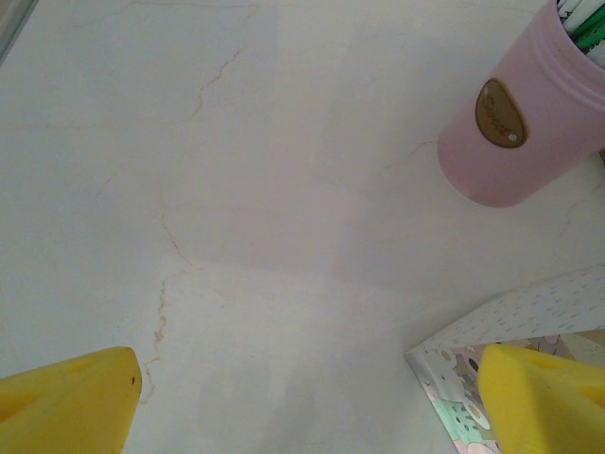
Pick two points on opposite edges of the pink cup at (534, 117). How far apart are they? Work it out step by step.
True size ≈ 9.1 cm
Endpoints: (487, 80), (584, 157)
Size in the image = √((584 − 487)² + (157 − 80)²) = 124 px
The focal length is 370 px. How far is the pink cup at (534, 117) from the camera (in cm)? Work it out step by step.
Depth = focal length × true size / size in the image = 370 × 9.1 / 124 = 27.2 cm
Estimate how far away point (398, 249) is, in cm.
32.1
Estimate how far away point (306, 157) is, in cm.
34.3
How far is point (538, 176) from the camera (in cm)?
29.5
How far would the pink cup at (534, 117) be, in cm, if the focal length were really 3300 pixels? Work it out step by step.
Depth = focal length × true size / size in the image = 3300 × 9.1 / 124 = 242.2 cm
